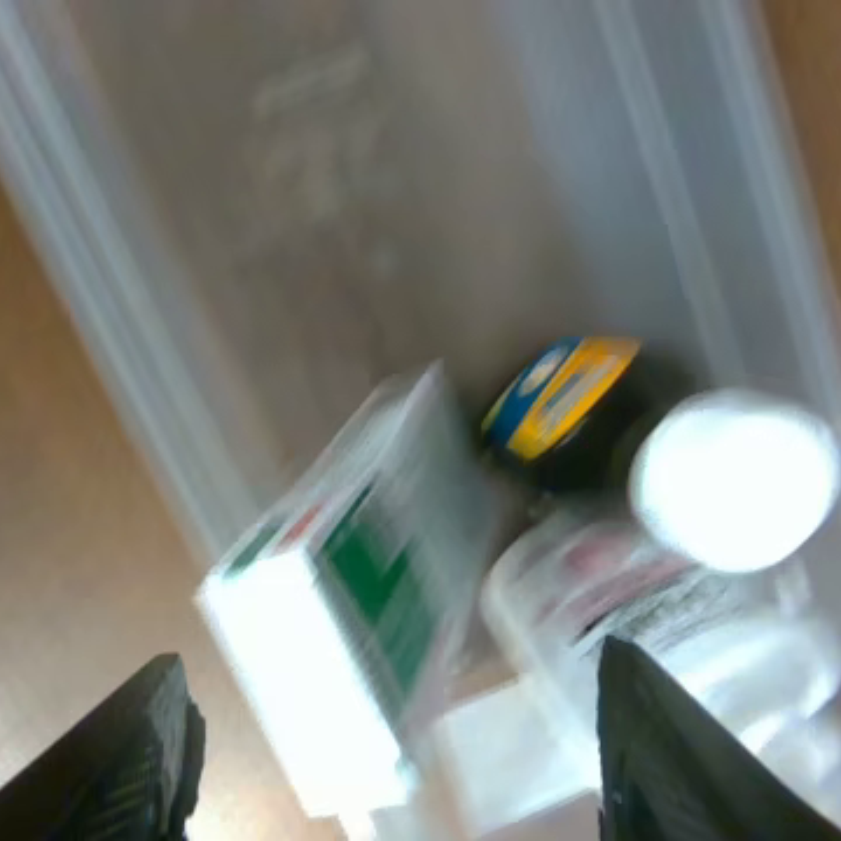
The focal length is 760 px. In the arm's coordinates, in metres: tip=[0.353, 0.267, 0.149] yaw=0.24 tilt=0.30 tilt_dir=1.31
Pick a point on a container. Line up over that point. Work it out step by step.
Container: at (346, 190)
Spot straight below the gripper: (331, 585)
Offset right in the picture ≈ 0.017 m
Offset up in the picture ≈ 0.080 m
Picture right, in the arm's axes = (cos(yaw), sin(yaw)) = (cos(0.24), sin(0.24)) = (0.971, 0.238)
Picture up, in the arm's axes = (-sin(yaw), cos(yaw)) = (-0.238, 0.971)
Move = offset right · picture right + offset up · picture up = 0.017 · (0.971, 0.238) + 0.080 · (-0.238, 0.971) = (-0.003, 0.082) m
New position = tip + move = (0.353, 0.267) + (-0.003, 0.082) = (0.350, 0.349) m
Distance to move = √((-0.003)² + 0.082²) = 0.082 m
Lined up already (within 0.02 m)? 0.082 ≥ 0.02, so no
